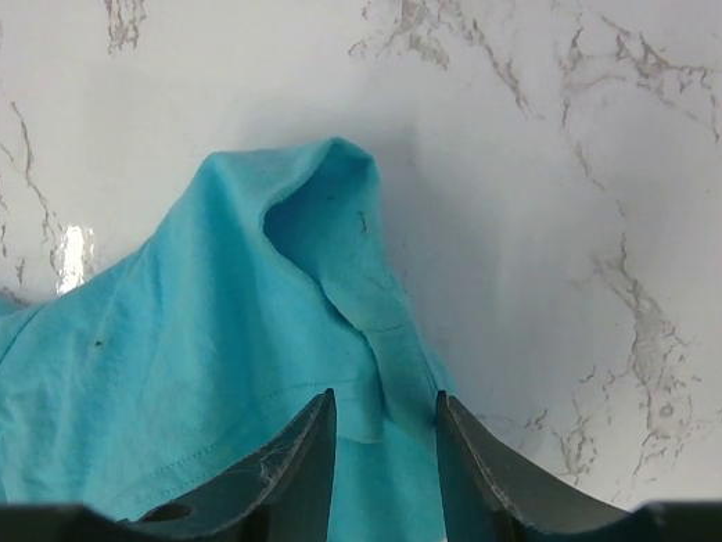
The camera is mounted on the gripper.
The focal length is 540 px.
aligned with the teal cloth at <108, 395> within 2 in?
no
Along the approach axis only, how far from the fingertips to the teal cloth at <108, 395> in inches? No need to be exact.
1
